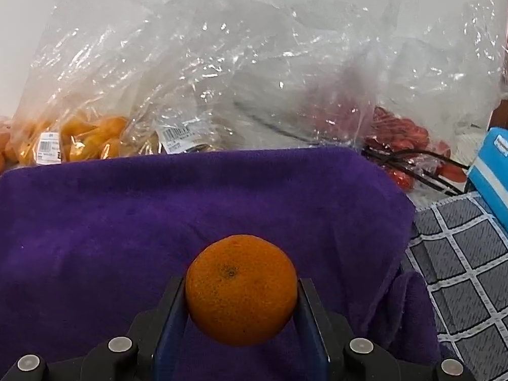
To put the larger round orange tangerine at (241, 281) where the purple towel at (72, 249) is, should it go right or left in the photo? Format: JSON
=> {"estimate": "left"}
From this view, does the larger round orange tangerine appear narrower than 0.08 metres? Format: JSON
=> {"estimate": true}
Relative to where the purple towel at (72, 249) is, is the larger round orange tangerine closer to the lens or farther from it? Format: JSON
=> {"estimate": "closer"}
